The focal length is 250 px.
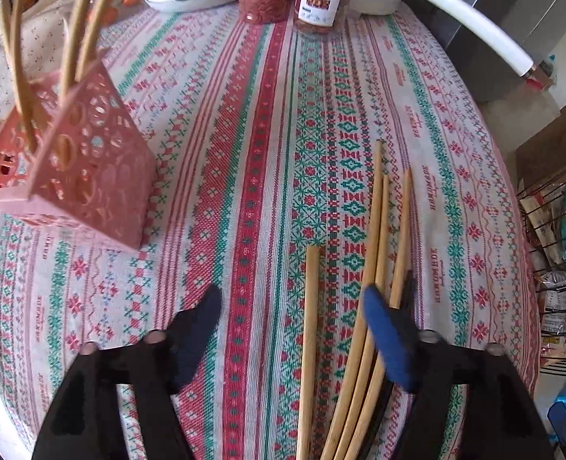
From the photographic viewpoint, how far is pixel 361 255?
0.509 ft

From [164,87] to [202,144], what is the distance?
8.7cm

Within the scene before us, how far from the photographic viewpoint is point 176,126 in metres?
0.173

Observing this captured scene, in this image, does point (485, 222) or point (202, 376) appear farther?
point (485, 222)

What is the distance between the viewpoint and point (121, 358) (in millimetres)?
64

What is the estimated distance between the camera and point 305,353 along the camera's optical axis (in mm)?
131

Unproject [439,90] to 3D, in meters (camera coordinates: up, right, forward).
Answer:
(0.166, 0.184, 0.217)

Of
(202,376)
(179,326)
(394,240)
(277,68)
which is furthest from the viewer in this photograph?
(277,68)

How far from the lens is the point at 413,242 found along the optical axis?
160 mm

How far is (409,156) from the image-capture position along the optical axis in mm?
182

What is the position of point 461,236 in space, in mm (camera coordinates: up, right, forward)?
(-6, 145, 164)

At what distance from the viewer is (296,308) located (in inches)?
5.62

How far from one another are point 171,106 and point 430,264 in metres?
0.241

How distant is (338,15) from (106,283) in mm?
322

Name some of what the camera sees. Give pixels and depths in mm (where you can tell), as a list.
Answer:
- long handle (467, 23)
- pink perforated utensil holder (89, 172): 84 mm
- patterned tablecloth (253, 123): 178 mm

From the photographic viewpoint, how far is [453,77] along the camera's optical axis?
0.755 feet

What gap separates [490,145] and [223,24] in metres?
0.350

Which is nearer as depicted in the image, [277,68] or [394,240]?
[394,240]
